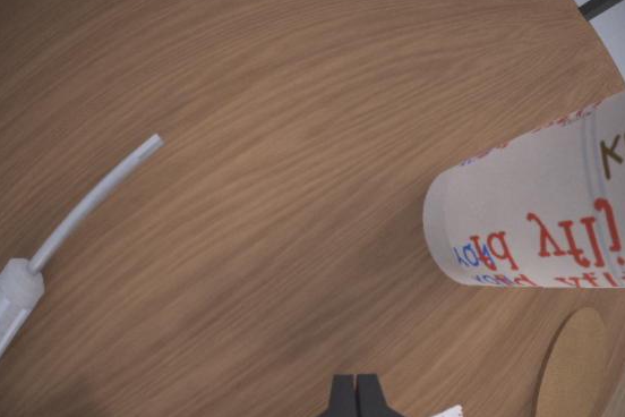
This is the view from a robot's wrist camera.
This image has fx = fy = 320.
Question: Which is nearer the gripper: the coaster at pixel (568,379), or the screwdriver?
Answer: It would be the screwdriver.

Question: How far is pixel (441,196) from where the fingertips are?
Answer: 7.9 centimetres, roughly.

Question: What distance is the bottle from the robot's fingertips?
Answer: About 9.0 centimetres.

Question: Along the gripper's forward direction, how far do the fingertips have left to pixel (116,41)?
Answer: Around 5.9 centimetres forward.

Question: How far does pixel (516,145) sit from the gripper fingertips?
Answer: That's about 9.8 centimetres.

